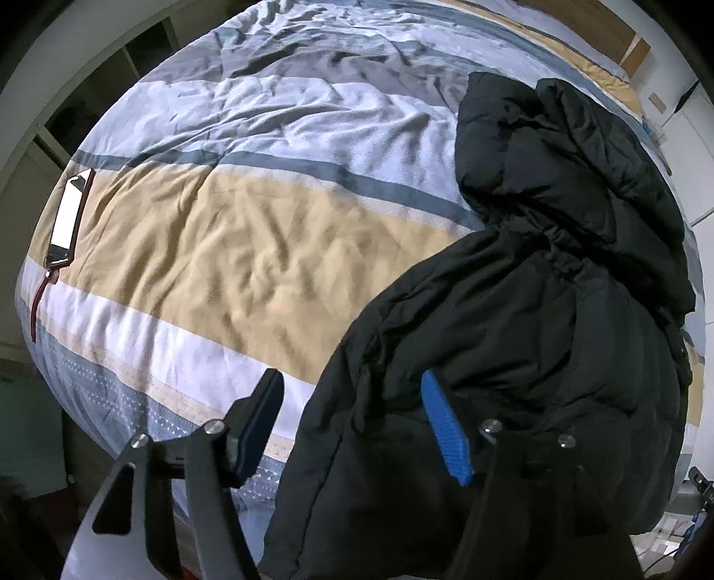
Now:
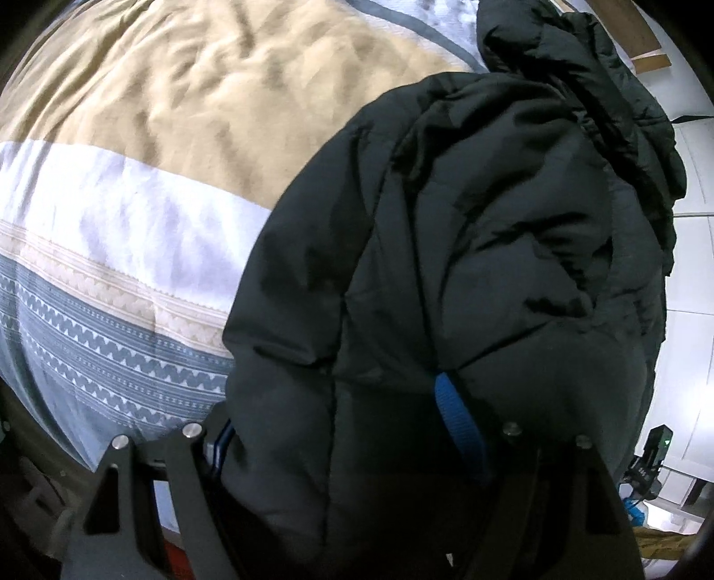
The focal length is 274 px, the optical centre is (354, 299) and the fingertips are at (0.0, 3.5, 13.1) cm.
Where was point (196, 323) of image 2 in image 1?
[280, 446]
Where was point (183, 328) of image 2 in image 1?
[272, 451]
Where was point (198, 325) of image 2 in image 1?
[281, 447]
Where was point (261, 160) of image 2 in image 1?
[310, 355]
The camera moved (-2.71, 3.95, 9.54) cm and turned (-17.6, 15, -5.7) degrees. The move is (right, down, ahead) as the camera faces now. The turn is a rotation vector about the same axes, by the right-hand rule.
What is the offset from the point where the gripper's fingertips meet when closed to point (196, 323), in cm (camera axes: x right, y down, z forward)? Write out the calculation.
Same point in image 1: (280, 446)
Lens distortion: too large to triangulate
Depth ≈ 25.1 cm
Right of the camera ≈ -16.5 cm
Down from the camera ≈ 2.4 cm
Offset = (right, down, depth) - fingertips = (-16.5, 2.4, 25.1) - (0.0, 3.5, 13.1) = (-16.5, -1.1, 12.0) cm
Between the fingers? no
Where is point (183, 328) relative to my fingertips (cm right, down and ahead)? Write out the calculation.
Same point in image 1: (272, 451)
Lens distortion: too large to triangulate
Depth ≈ 24.4 cm
Right of the camera ≈ -17.8 cm
Down from the camera ≈ 3.0 cm
Offset = (right, down, depth) - fingertips = (-17.8, 3.0, 24.4) - (0.0, 3.5, 13.1) = (-17.8, -0.5, 11.3) cm
Between the fingers? no
